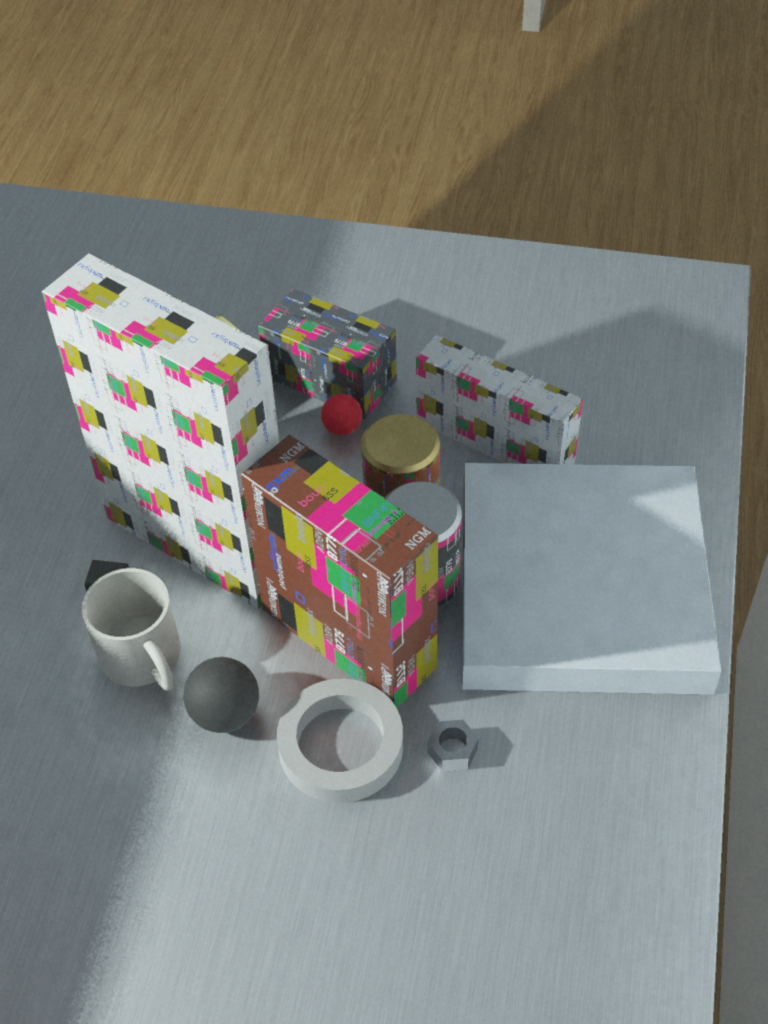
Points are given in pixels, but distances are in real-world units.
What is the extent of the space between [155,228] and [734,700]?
114.3cm

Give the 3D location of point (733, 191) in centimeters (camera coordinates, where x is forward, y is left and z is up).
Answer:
(292.2, -72.9, 66.9)

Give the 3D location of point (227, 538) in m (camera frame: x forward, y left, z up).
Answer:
(1.264, 0.141, -0.024)

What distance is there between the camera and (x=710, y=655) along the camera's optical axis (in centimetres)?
123.8

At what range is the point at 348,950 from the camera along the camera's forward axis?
1122 millimetres

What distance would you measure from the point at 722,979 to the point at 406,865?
2.985ft

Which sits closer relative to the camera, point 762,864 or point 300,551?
point 300,551

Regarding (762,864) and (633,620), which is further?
(762,864)

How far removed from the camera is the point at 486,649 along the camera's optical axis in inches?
49.10

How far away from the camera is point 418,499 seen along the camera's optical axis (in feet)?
4.154

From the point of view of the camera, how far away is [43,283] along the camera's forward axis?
1.619 m

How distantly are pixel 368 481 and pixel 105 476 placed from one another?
251mm

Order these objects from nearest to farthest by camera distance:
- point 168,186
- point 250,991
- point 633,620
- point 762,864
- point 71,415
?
1. point 250,991
2. point 633,620
3. point 71,415
4. point 762,864
5. point 168,186

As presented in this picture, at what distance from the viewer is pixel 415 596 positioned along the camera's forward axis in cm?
115.6

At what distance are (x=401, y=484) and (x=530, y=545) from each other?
0.135m

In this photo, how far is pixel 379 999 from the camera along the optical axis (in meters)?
1.097

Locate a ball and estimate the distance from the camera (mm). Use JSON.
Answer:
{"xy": [221, 694], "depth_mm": 1200}

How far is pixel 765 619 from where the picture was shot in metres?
1.955
